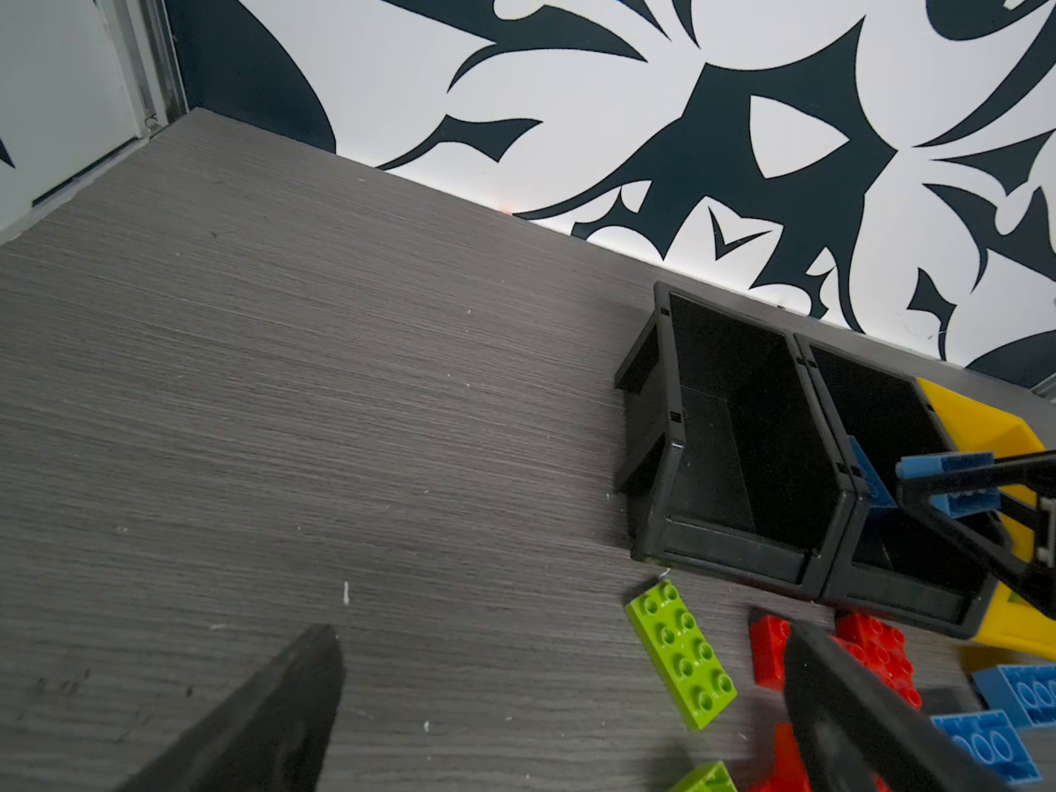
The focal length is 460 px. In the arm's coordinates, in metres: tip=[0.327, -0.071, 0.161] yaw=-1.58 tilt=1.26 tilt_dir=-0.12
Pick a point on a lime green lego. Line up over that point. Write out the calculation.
Lime green lego: at (715, 789)
Where the gripper would land: (440, 769)
Offset right in the image ≈ 0.121 m
Offset up in the image ≈ -0.006 m
Image right, in the arm's axes = (cos(yaw), sin(yaw)) = (cos(-1.58), sin(-1.58)) = (-0.009, -1.000)
Image up, in the arm's axes = (-sin(yaw), cos(yaw)) = (1.000, -0.009)
Move = offset right × image right + offset up × image up = 0.121 × (-0.009, -1.000) + (-0.006) × (1.000, -0.009) = (-0.007, -0.121) m
Target = tip + move = (0.327, -0.071) + (-0.007, -0.121) = (0.320, -0.192) m
Length of the move = √((-0.007)² + (-0.121)²) = 0.121 m
Lined up before the move (within 0.02 m)? 0.121 ≥ 0.02, so no
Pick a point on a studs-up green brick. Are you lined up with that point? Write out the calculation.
Studs-up green brick: at (701, 687)
Where the gripper would land: (440, 769)
Offset right in the image ≈ 0.129 m
Offset up in the image ≈ 0.034 m
Image right, in the arm's axes = (cos(yaw), sin(yaw)) = (cos(-1.58), sin(-1.58)) = (-0.009, -1.000)
Image up, in the arm's axes = (-sin(yaw), cos(yaw)) = (1.000, -0.009)
Move = offset right × image right + offset up × image up = 0.129 × (-0.009, -1.000) + 0.034 × (1.000, -0.009) = (0.033, -0.129) m
Target = tip + move = (0.327, -0.071) + (0.033, -0.129) = (0.360, -0.200) m
Length of the move = √(0.033² + (-0.129)²) = 0.133 m
Lined up (within 0.02 m)? 0.133 ≥ 0.02, so no
